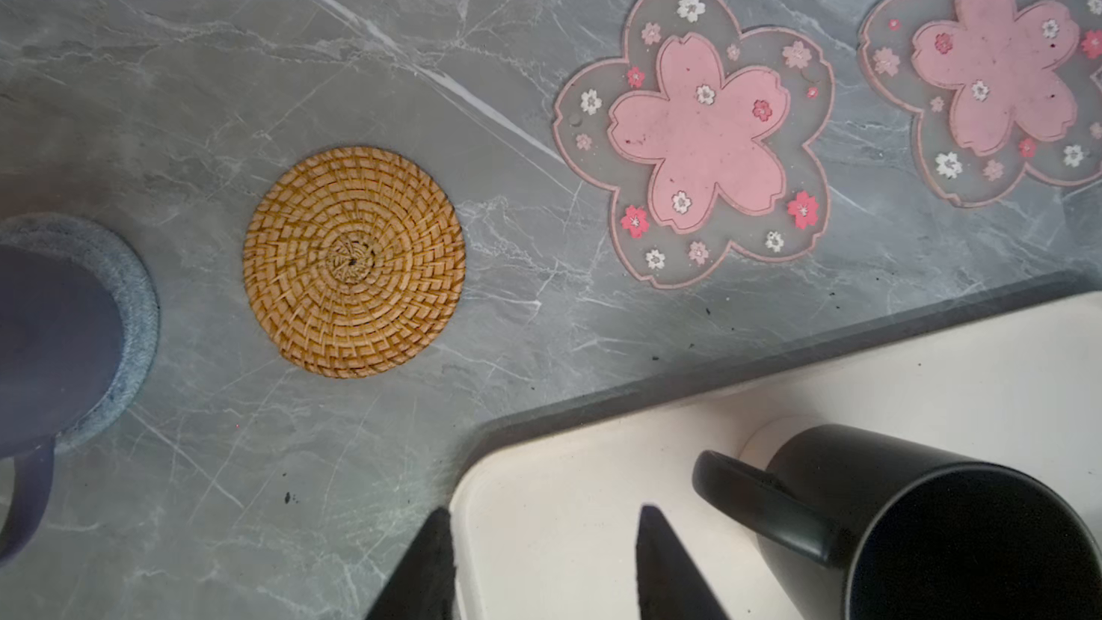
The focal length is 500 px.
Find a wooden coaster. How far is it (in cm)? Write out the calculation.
Position in the image: (356, 238)
Edges: (292, 168), (416, 354)
Span in pixels = √((416 - 292)² + (354 - 168)²) = 224 px
Physical span ≈ 10.7 cm
Distance from the camera = focal length × physical span / span in pixels = 500 × 10.7 / 224 = 23.9 cm
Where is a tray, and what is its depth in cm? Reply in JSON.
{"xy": [1044, 391], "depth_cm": 26.8}
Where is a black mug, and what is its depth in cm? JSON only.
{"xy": [940, 568], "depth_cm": 20.6}
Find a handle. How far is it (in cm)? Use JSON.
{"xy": [736, 487], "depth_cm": 17.6}
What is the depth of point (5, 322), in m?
0.181
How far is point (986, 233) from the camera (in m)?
0.277
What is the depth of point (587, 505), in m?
0.250
